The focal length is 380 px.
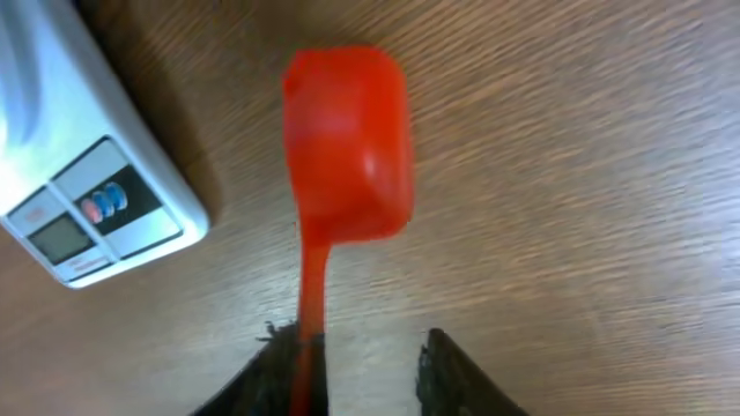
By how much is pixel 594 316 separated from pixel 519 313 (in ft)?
0.09

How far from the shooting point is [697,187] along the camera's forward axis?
0.361 ft

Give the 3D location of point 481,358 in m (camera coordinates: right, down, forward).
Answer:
(0.051, 0.067, 0.165)

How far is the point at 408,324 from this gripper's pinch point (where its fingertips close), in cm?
8.3

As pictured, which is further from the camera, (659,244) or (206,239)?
(206,239)

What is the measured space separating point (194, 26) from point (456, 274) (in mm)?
149

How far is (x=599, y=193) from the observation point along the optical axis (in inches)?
4.76

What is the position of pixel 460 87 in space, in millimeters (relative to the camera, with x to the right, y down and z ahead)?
(31, -40, 124)

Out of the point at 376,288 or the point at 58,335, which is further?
the point at 58,335

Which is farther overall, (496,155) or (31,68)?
(31,68)

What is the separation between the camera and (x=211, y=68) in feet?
0.52

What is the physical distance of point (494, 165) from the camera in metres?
0.13

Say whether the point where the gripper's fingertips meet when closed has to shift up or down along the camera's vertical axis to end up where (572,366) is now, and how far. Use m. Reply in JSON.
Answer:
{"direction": "down", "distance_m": 0.029}

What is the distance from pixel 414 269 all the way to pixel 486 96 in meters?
0.08

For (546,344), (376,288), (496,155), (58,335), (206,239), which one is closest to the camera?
(496,155)

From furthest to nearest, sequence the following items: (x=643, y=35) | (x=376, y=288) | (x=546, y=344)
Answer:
(x=376, y=288), (x=546, y=344), (x=643, y=35)

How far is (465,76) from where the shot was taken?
12.3cm

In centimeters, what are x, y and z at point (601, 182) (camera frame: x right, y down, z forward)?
(7.5, -0.8, 11.9)

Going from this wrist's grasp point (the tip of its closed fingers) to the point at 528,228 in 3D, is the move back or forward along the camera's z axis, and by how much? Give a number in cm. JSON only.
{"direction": "forward", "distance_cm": 3.9}

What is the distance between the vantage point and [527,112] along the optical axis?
120 mm

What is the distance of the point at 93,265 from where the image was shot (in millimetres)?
231

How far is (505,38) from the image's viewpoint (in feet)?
0.37

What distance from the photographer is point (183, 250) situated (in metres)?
0.22

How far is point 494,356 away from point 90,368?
359mm

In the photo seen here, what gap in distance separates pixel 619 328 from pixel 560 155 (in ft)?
0.23

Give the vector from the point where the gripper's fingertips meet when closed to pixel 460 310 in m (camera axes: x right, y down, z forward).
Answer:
(0.040, 0.009, 0.064)

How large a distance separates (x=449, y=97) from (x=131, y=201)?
0.527ft
